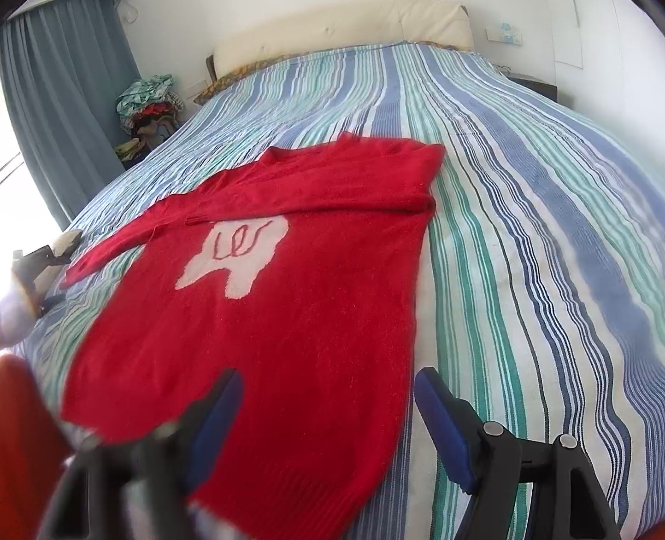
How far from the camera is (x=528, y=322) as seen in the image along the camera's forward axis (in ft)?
0.51

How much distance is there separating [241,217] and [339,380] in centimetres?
23.6

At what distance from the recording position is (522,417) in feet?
0.38

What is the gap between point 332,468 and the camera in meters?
0.12

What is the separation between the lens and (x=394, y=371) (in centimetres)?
15.3

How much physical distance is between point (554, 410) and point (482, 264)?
122 mm

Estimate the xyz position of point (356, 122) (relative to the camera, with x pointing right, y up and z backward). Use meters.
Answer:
(0.047, 0.284, -0.494)

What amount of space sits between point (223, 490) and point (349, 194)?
276 millimetres

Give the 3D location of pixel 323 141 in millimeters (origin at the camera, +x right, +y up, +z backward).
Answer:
(-14, 222, -456)

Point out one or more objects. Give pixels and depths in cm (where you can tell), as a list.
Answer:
- cream headboard (350, 27)
- red knit sweater (286, 312): 20.2 cm
- striped bed (530, 238): 20.7 cm
- blue curtain (61, 90)

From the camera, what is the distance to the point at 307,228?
0.27 m

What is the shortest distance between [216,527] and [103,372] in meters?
0.18

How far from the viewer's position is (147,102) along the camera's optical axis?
160.6 cm

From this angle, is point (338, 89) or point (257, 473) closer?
point (257, 473)

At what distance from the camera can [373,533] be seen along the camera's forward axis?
90mm

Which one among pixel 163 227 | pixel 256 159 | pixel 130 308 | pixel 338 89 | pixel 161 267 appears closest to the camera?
pixel 130 308

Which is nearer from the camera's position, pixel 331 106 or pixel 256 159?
pixel 256 159

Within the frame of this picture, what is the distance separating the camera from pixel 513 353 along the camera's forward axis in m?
0.14
